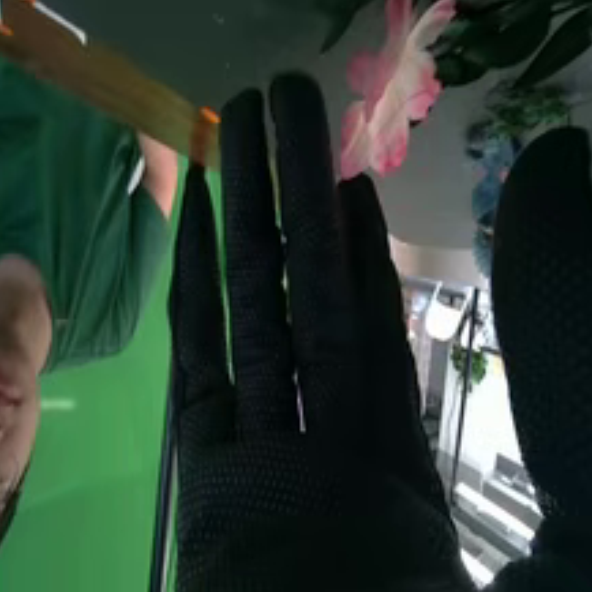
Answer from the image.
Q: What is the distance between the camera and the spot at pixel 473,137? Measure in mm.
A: Around 158 millimetres.
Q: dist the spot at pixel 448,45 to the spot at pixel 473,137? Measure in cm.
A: Approximately 6.0 centimetres.
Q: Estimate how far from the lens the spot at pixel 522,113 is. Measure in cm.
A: About 13.3 centimetres from the camera.
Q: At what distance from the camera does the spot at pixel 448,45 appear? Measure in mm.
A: Depth: 112 millimetres.
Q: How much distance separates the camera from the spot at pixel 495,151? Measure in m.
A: Around 0.150 metres.
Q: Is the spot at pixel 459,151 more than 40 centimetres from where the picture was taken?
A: Nope.
